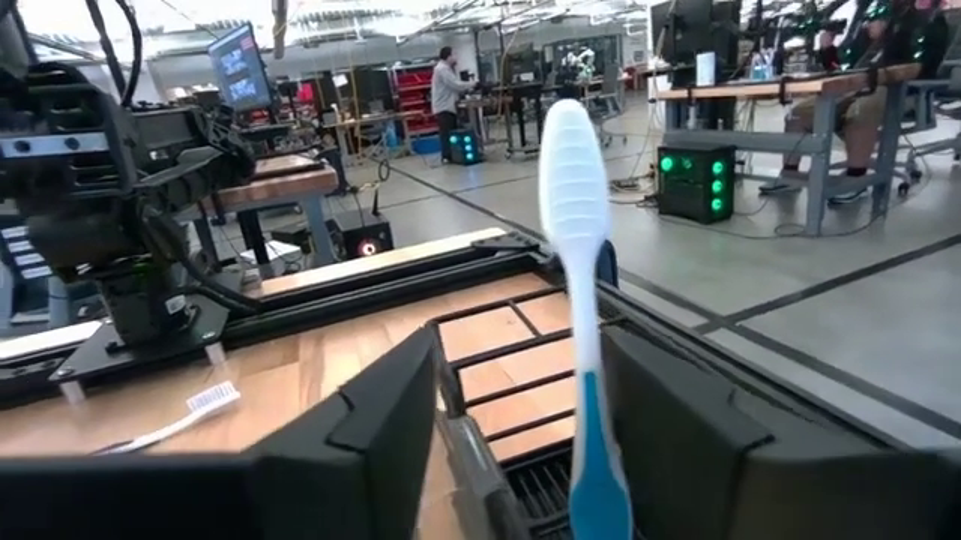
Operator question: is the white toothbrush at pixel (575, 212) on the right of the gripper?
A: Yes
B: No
A
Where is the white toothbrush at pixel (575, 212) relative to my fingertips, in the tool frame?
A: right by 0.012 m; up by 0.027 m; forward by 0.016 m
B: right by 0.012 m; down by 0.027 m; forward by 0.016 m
A
